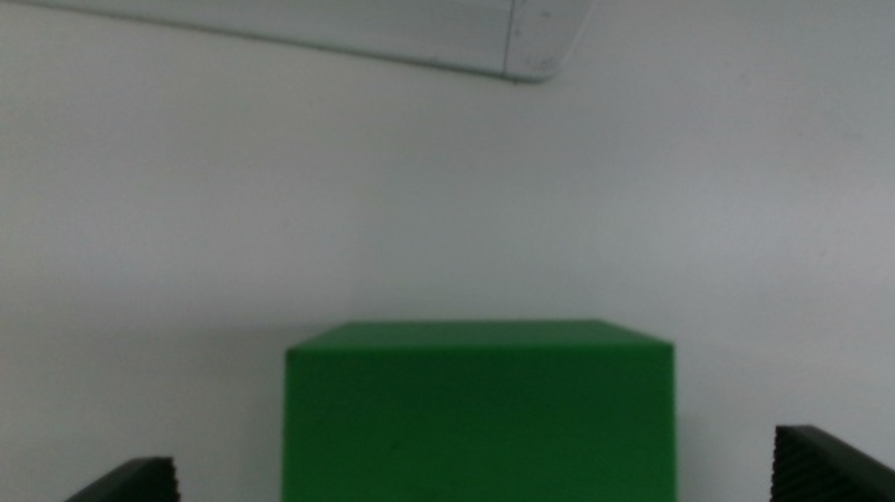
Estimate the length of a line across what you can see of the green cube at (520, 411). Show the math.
Real span ≈ 6.5 cm
Edges: (285, 411), (673, 411)
Apparent span = 673 - 285 = 388 px
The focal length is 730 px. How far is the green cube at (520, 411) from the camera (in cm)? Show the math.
Distance = focal length * real span / apparent span = 730 * 6.5 / 388 = 12.2 cm
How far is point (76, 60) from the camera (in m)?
0.155
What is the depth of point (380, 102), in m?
0.156
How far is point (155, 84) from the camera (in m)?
0.155
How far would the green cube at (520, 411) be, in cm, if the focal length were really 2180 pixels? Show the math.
Distance = focal length * real span / apparent span = 2180 * 6.5 / 388 = 36.5 cm
